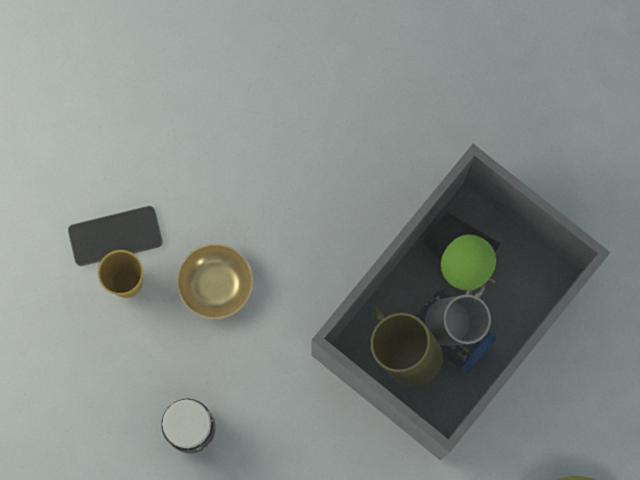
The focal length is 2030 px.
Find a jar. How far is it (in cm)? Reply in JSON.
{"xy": [188, 426], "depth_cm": 306.8}
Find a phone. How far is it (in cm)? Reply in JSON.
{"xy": [115, 235], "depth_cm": 321.7}
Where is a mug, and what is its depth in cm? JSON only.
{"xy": [406, 349], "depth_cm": 308.9}
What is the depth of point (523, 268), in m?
3.22
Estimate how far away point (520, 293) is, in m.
3.21
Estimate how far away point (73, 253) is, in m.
3.21
